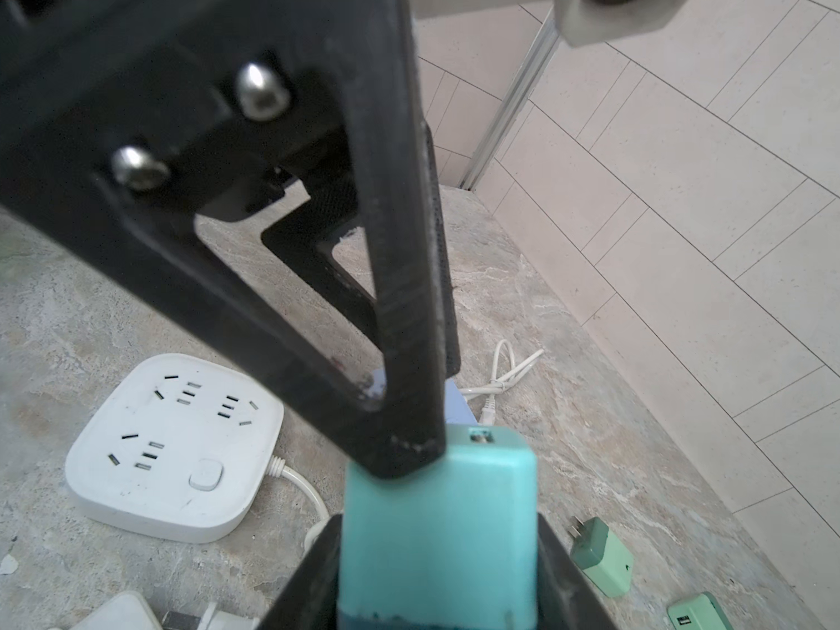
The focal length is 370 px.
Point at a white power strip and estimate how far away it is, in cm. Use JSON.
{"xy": [169, 455], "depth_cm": 21.7}
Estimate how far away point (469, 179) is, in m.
0.860
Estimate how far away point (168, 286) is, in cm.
6.0
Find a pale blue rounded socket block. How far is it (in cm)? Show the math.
Location: (439, 532)
Edges: (342, 527), (536, 527)
Size in the image = 536 − 342 = 194 px
True size ≈ 3.9 cm
Distance = focal length × true size ÷ size in the image = 370 × 3.9 ÷ 194 = 7.4 cm
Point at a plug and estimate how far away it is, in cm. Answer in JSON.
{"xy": [602, 555], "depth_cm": 32.5}
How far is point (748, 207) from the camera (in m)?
0.511
